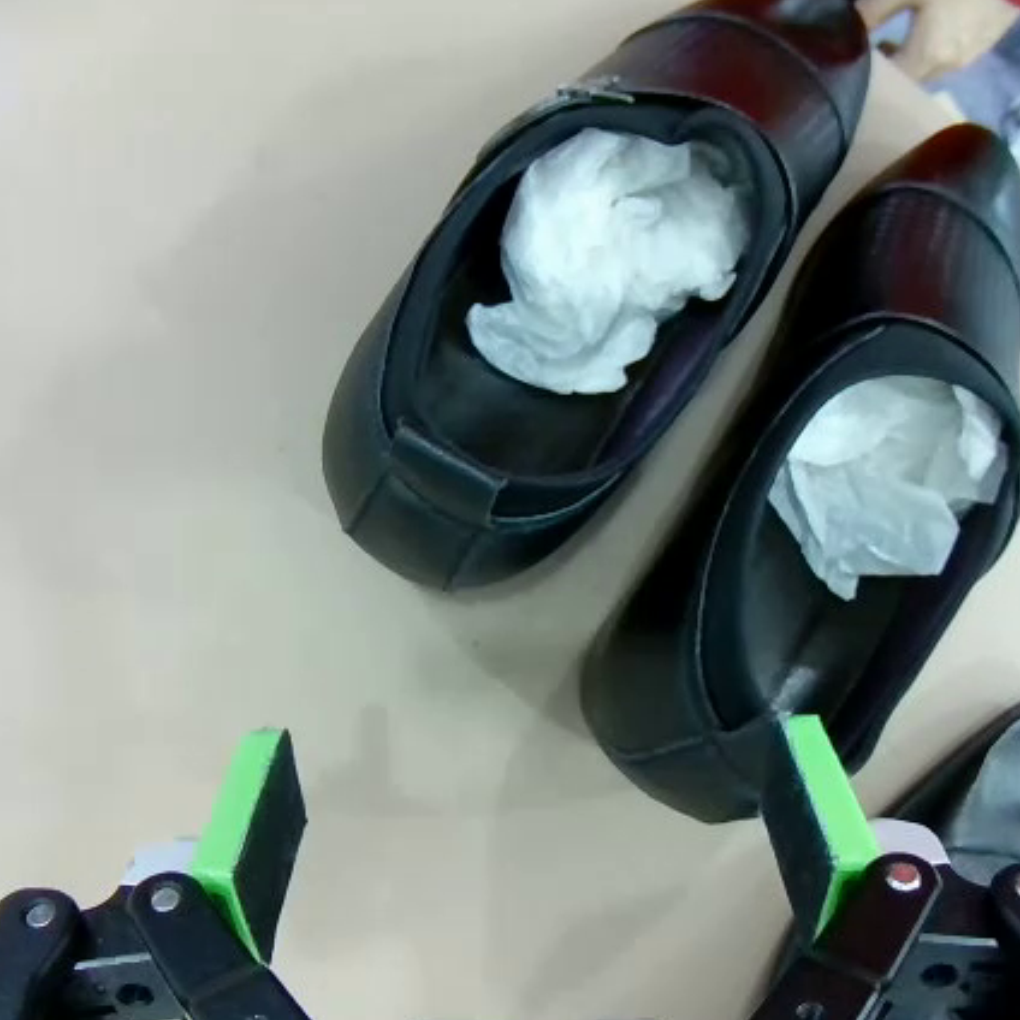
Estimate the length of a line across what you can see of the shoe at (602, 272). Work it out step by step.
Actual size ≈ 7.5 cm
Edge pixels: (470, 176), (717, 356)
Size in pixels = √((717 − 470)² + (356 − 176)²) = 306 px
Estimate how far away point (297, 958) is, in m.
0.23
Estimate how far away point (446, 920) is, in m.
0.24
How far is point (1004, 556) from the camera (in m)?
0.29
